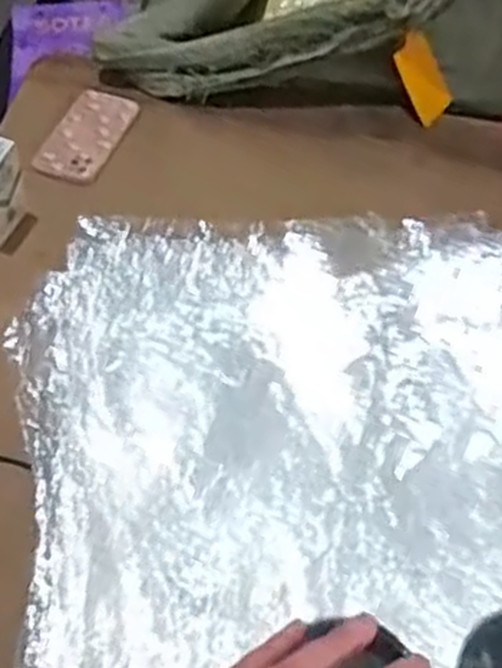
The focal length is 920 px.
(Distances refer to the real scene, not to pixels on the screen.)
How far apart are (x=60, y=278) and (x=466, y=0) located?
85.9 centimetres

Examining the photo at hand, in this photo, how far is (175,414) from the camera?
590 mm

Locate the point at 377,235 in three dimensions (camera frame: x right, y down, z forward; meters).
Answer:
(0.093, -0.072, 0.689)

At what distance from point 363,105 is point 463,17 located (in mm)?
188

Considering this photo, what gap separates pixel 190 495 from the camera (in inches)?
22.10

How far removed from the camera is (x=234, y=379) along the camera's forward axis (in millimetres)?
607

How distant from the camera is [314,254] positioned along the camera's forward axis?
666 millimetres

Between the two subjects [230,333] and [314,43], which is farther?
[314,43]

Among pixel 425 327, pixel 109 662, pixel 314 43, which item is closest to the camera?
pixel 109 662

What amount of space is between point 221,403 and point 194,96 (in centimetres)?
73.3

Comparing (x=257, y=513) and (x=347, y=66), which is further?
(x=347, y=66)

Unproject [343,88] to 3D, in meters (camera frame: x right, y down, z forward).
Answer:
(0.121, -0.325, 1.234)

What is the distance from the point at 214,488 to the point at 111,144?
27.67 inches

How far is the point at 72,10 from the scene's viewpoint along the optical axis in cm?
164.9

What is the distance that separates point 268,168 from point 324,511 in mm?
705

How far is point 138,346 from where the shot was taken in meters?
0.613

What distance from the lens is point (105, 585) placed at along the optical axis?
52.1 cm

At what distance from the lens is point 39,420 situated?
0.580 meters

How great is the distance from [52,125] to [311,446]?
794 mm

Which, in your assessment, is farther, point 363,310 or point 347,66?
point 347,66

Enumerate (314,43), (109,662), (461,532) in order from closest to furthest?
1. (109,662)
2. (461,532)
3. (314,43)

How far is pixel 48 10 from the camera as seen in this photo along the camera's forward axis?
165.1 centimetres

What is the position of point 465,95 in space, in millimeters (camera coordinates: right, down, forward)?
(304, -340, 1339)
